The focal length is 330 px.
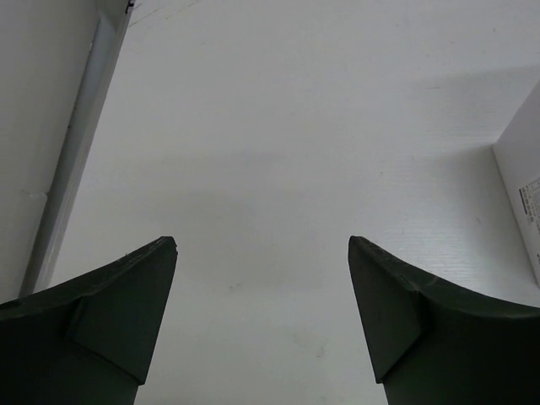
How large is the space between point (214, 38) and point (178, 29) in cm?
6.1

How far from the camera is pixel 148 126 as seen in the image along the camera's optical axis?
394 millimetres

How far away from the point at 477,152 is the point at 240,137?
9.31 inches

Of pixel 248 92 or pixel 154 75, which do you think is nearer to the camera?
pixel 248 92

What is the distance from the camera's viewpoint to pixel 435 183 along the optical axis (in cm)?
30.5

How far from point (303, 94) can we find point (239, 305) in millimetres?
235

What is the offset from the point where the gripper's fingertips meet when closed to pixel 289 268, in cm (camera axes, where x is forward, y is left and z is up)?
(15.2, -2.2, -4.0)

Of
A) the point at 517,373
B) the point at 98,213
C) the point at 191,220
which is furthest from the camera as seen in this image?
the point at 98,213

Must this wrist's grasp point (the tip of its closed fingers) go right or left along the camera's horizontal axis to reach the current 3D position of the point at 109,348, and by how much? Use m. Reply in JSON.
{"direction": "left", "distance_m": 0.040}

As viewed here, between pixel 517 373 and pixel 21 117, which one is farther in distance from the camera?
pixel 21 117

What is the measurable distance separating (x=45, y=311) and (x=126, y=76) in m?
0.44

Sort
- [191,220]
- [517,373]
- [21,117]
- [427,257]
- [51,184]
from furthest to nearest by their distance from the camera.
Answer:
1. [51,184]
2. [21,117]
3. [191,220]
4. [427,257]
5. [517,373]

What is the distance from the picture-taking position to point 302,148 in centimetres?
34.4

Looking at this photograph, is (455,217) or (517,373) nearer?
(517,373)

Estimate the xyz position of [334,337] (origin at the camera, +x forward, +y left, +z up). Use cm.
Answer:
(27.4, -5.2, -10.8)

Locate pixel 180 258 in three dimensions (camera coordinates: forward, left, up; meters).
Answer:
(0.325, 0.091, -0.051)

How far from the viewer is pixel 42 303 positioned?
76mm

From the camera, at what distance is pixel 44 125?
0.44 metres

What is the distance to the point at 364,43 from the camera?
1.244ft

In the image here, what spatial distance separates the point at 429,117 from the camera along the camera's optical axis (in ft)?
1.08

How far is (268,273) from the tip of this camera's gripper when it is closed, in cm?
16.0

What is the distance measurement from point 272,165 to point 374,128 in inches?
4.38

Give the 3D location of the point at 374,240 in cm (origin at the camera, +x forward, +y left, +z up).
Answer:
(29.7, -9.2, -2.9)

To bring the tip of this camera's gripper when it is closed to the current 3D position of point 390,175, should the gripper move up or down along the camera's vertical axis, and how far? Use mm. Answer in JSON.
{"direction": "up", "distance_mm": 46}

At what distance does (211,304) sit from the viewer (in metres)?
0.30

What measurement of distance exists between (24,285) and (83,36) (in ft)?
1.28

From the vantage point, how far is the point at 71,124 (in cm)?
50.4
